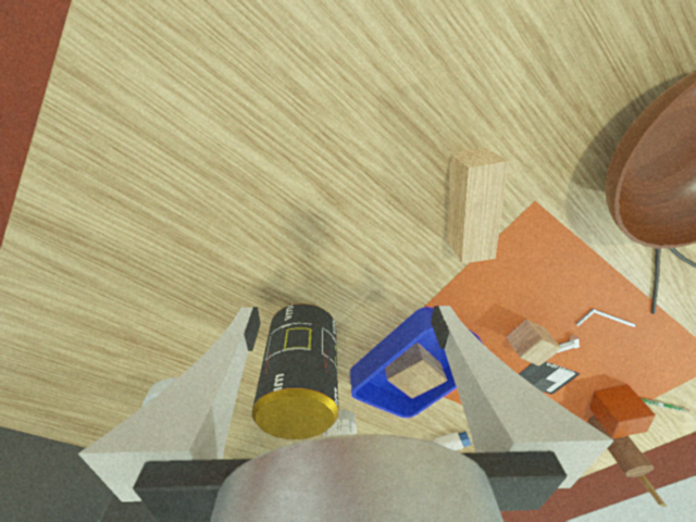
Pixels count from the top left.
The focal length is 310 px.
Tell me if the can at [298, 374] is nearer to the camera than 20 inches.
Yes
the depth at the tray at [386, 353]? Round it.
It's 14 inches away.
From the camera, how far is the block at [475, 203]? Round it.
9 inches, roughly.
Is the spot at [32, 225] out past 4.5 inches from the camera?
Yes
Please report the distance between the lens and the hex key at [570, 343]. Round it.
It's 15 inches away.
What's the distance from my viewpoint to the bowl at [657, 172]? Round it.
11 inches.
